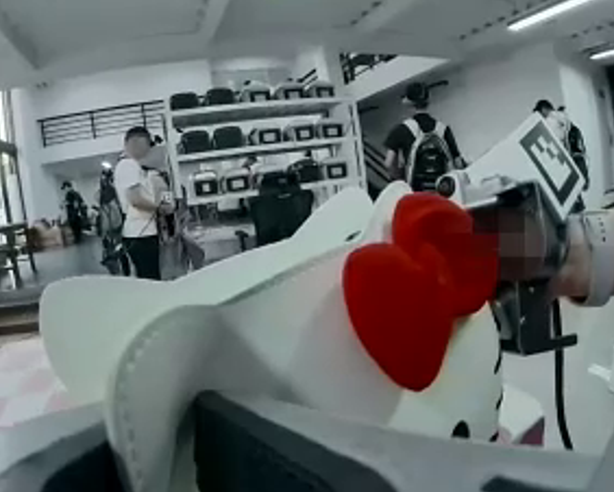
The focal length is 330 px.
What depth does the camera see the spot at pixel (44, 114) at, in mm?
3990
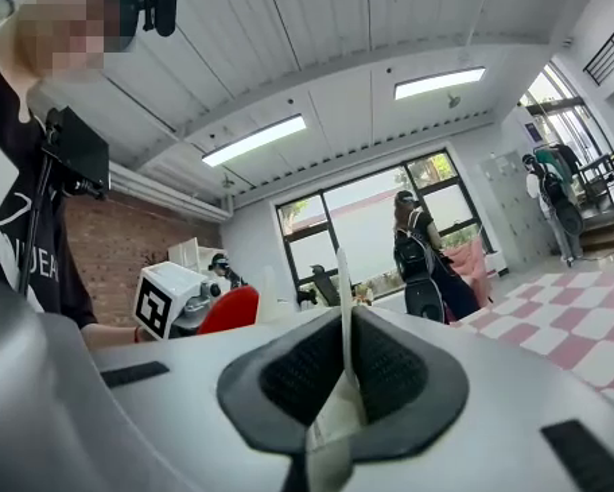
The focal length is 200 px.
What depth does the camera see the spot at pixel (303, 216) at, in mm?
3933
